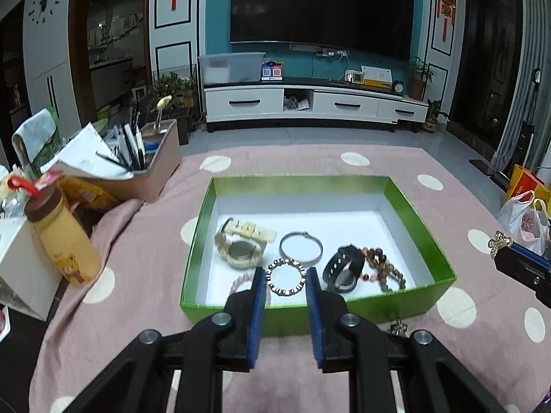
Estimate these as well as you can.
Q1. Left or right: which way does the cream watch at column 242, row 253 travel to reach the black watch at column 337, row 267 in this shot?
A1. Right

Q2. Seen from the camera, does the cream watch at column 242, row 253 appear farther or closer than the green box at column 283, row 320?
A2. Farther

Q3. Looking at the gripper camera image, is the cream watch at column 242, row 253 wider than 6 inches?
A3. No

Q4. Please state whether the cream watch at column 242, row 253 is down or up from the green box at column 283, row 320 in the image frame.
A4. Up

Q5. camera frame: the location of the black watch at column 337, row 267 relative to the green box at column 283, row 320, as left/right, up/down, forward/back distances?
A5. 2 inches right, 2 inches up, 1 inch forward

